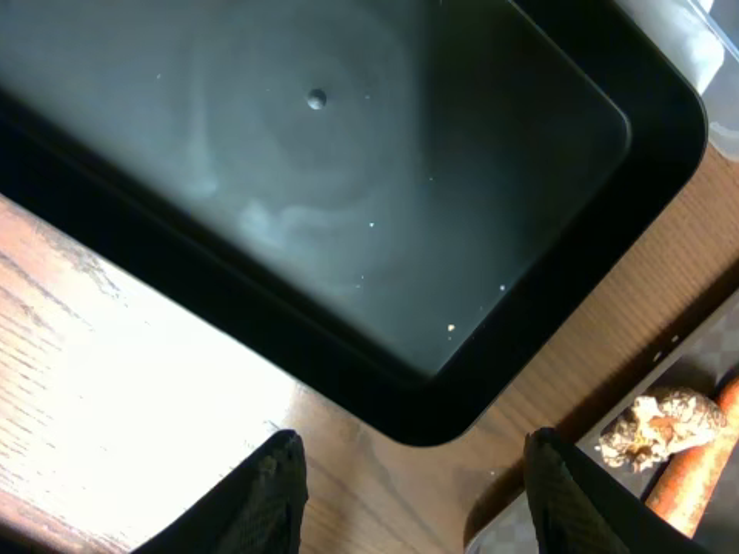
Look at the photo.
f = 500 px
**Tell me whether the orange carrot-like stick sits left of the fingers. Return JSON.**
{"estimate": false}

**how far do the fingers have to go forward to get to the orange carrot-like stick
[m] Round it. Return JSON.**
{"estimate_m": 0.12}

